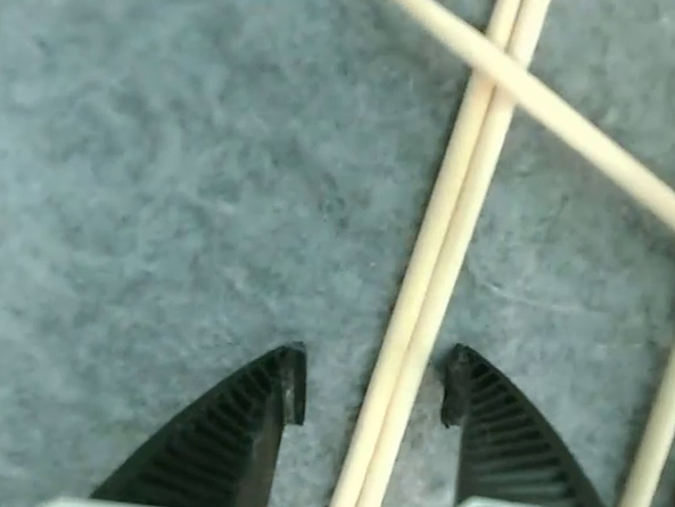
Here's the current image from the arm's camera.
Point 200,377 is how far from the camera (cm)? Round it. 12cm
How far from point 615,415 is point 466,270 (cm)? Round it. 5cm
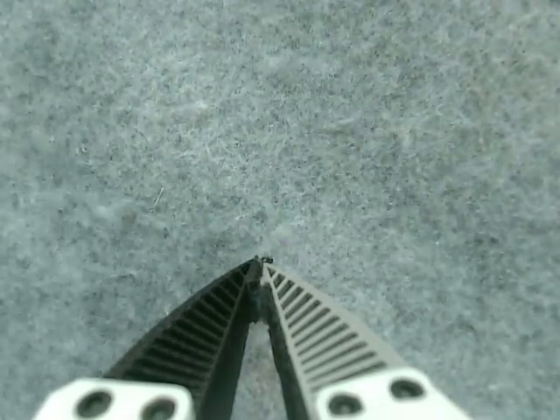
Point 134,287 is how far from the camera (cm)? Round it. 14cm
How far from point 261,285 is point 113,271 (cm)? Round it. 6cm
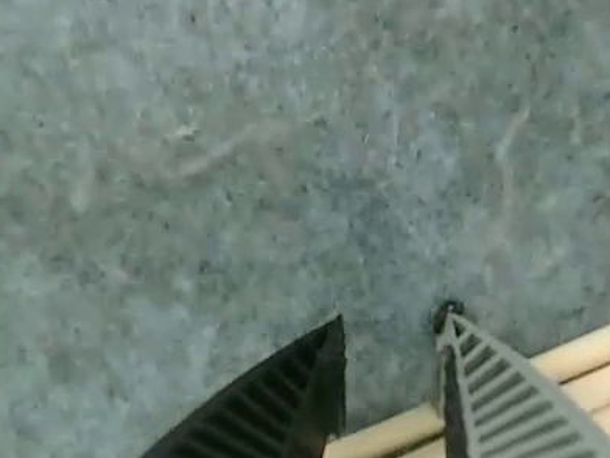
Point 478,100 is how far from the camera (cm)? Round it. 13cm
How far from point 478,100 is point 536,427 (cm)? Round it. 6cm
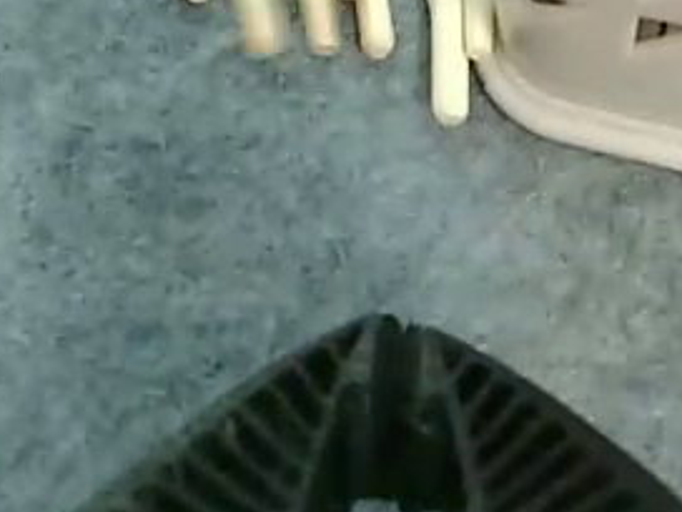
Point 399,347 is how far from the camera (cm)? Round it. 13cm
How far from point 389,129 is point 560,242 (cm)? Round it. 3cm
